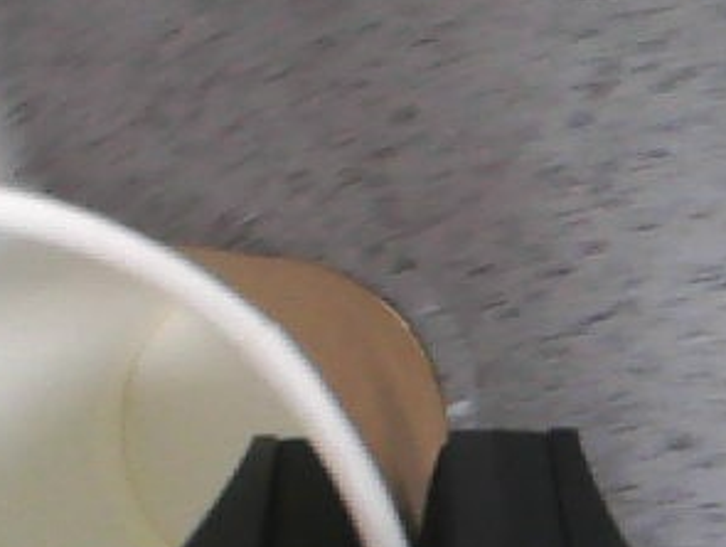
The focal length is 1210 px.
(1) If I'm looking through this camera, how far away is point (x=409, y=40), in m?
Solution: 0.222 metres
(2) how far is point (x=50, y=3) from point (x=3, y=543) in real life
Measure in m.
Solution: 0.120 metres
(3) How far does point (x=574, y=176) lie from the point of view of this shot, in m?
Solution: 0.216 metres
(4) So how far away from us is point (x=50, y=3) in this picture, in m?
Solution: 0.243 metres
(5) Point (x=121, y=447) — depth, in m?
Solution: 0.192 metres
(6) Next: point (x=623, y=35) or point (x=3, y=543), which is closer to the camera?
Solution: Point (x=3, y=543)
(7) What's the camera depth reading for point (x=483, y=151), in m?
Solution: 0.220 metres
